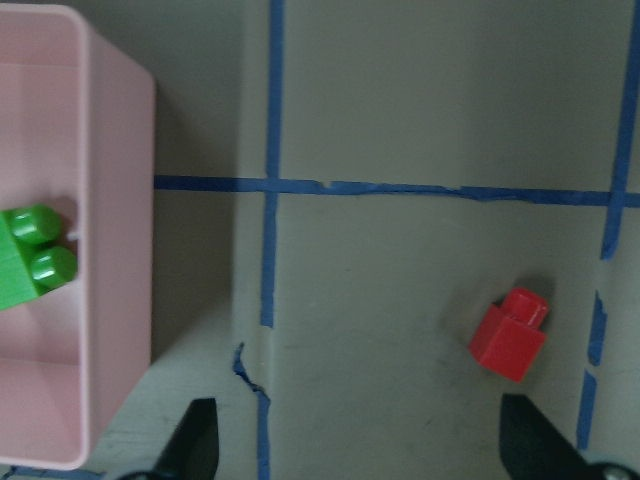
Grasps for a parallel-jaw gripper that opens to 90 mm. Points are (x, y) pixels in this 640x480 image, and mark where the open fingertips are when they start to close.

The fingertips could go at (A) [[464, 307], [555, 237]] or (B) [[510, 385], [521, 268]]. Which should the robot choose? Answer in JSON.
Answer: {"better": "B", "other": "slips"}

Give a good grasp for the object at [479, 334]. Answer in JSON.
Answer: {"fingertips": [[462, 298], [549, 354]]}

